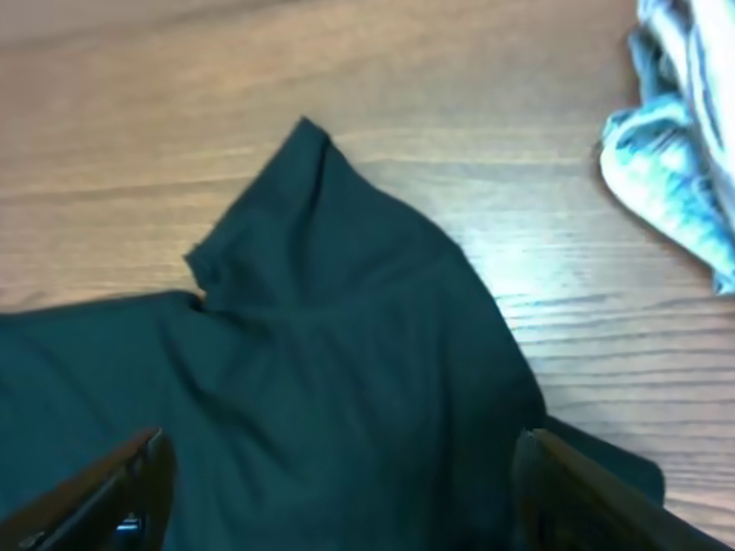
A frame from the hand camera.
The black garment near x=334, y=383 sits 26.4 cm from the gripper's fingertips.
